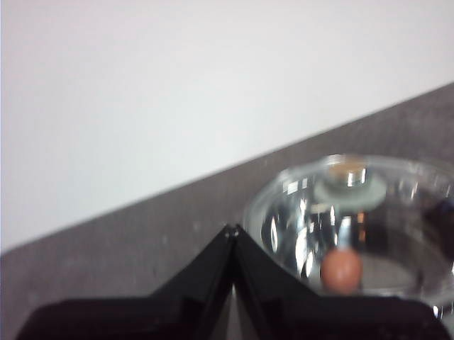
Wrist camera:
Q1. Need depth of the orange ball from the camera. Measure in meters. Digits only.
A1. 0.338

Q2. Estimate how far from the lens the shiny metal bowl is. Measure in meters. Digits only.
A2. 0.409

